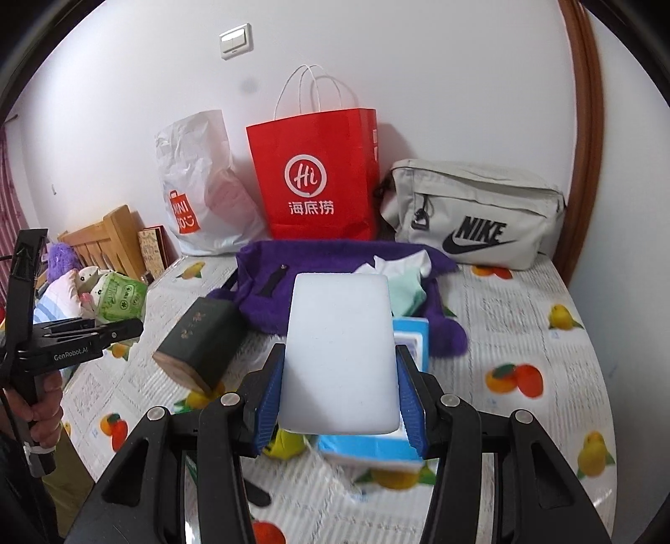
* **range to the white sponge block at (339, 351):** 4.3in
* **nearest pick (the dark tin box at (200, 338), the spot at pixel (148, 225)):** The dark tin box at (200, 338)
* **further back: the spot at pixel (447, 109) or the spot at pixel (417, 348):** The spot at pixel (447, 109)
* **the spot at pixel (404, 150) depth:** 19.1in
* **measured depth of the spot at pixel (184, 408):** 10.3in
